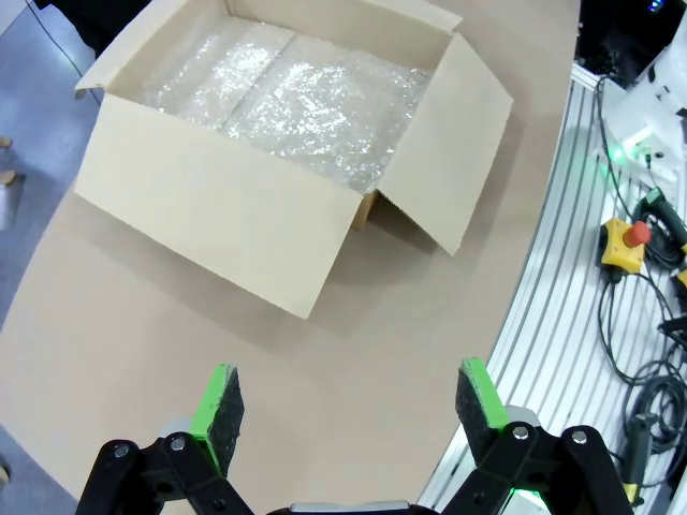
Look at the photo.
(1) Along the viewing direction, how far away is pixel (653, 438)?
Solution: About 51.3 centimeters
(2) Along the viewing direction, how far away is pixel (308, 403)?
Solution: About 40.0 centimeters
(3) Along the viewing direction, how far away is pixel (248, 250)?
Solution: About 36.8 centimeters
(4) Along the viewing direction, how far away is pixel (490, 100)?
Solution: About 42.7 centimeters
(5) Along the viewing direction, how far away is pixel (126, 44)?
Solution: About 40.3 centimeters
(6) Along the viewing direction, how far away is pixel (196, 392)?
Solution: About 39.9 centimeters
